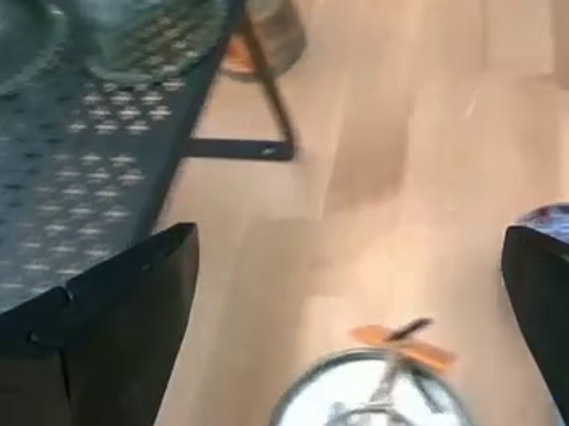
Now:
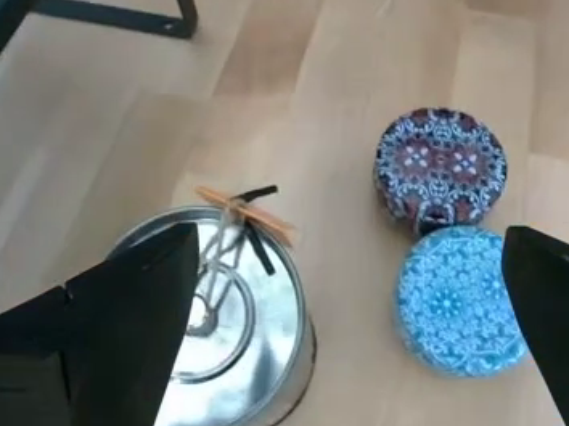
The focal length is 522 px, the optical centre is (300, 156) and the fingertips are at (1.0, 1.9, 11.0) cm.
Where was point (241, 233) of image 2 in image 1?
[403, 374]
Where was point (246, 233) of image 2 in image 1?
[409, 375]
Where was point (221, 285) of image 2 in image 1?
[386, 424]
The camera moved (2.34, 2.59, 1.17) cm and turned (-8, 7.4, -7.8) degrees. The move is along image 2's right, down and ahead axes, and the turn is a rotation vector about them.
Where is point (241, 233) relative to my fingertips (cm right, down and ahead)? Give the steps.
Match in image 1: (403, 374)
Lens distortion: small
Corrected for the turn = (403, 374) rotated by (8, -7.4, 7.8) degrees = (307, 297)
Parallax in x = 307 - 241 = 66 px
Pixels from centre = 307 - 300 = 7 px
Depth = (focal length * move right - pixels from centre * move ahead) / parallax = (522 * 2.34 - 7 * 1.17) / 66 = (1221.48 - 8.19) / 66 = 1213.29 / 66 = 18.4 cm
Right of the camera = (x - centre x) * depth / focal length = (241 - 300) * 18.4 / 522 = -2.1 cm
Down from the camera = (y - centre y) * depth / focal length = (233 - 156) * 18.4 / 522 = 2.7 cm
From the fingertips = (right, down, depth) - fingertips = (-2.1, 2.7, 18.4) - (1.0, 1.9, 11.0) = (-3.1, 0.8, 7.4) cm
Is that point where the fingertips would close? no
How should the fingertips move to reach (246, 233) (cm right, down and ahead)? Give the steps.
Match in image 1: (409, 375)
Lens distortion: small
Corrected for the turn = (409, 375) rotated by (8, -7.4, 7.8) degrees = (313, 299)
Parallax in x = 313 - 246 = 67 px
Pixels from centre = 313 - 300 = 13 px
Depth = (focal length * move right - pixels from centre * move ahead) / parallax = (522 * 2.34 - 13 * 1.17) / 67 = (1221.48 - 15.21) / 67 = 1206.27 / 67 = 18.0 cm
Right of the camera = (x - centre x) * depth / focal length = (246 - 300) * 18.0 / 522 = -1.9 cm
Down from the camera = (y - centre y) * depth / focal length = (233 - 156) * 18.0 / 522 = 2.7 cm
From the fingertips = (right, down, depth) - fingertips = (-1.9, 2.7, 18.0) - (1.0, 1.9, 11.0) = (-2.9, 0.8, 7.0) cm
Is that point where the fingertips would close? no
